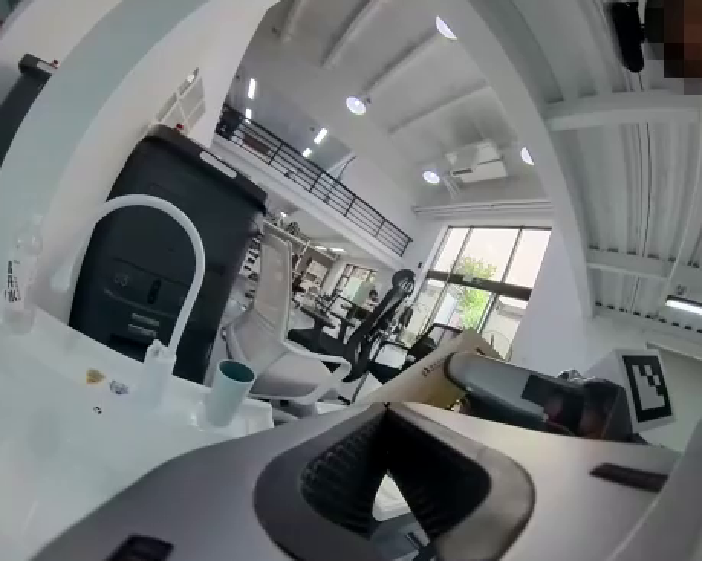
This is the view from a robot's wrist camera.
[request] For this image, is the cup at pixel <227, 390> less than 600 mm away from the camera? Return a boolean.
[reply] true
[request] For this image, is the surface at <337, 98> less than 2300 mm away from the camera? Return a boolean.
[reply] false
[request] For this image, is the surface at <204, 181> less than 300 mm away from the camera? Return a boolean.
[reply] false
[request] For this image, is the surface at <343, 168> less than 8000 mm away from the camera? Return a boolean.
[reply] true
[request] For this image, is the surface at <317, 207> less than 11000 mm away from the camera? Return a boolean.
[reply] true
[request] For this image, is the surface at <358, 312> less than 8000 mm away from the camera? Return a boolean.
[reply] true
